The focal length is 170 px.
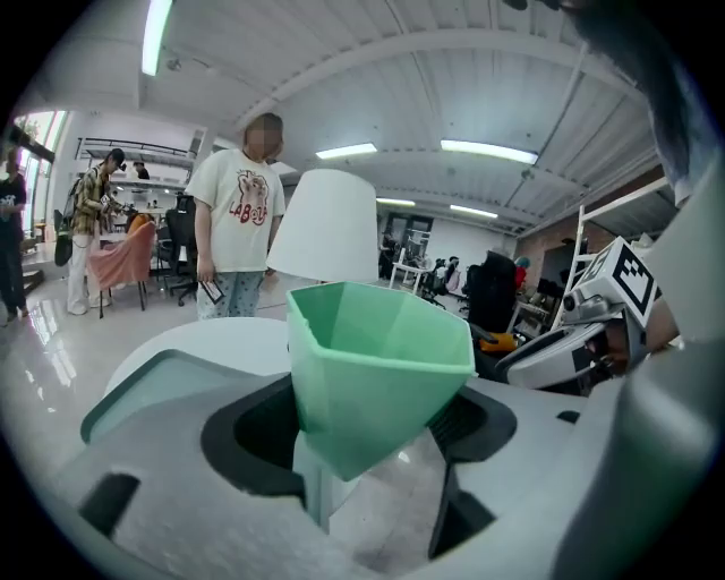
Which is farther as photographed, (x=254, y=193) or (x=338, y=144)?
(x=338, y=144)

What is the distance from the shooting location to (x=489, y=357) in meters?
0.933

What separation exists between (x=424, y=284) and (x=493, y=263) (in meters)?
2.633

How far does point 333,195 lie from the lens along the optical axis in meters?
0.230

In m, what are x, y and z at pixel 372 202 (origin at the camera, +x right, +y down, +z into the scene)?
(0.015, -0.146, 0.265)

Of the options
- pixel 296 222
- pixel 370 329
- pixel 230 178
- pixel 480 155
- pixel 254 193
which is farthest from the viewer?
pixel 480 155

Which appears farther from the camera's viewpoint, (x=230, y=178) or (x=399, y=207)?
(x=399, y=207)

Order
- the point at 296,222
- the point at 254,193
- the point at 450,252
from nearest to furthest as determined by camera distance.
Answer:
the point at 296,222 → the point at 254,193 → the point at 450,252

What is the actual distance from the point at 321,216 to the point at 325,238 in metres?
0.033

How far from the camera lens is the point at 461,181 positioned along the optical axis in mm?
3067

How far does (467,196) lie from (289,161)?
4.617m

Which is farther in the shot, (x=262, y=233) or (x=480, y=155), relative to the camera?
(x=480, y=155)

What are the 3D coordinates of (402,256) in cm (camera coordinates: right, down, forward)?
(77.0, -65.1, 323.4)

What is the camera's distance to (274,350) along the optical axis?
13.64 inches

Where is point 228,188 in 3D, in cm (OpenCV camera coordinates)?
(-60.4, -45.6, 58.3)

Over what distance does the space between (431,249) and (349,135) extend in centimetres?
377.9

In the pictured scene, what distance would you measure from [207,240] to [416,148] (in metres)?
3.354

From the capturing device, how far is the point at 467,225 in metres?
4.672

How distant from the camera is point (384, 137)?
2.321 m

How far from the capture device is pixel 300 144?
2797 millimetres

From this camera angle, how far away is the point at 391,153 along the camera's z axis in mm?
2745

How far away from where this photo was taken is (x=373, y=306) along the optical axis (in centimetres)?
10.0

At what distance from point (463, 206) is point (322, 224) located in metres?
4.917
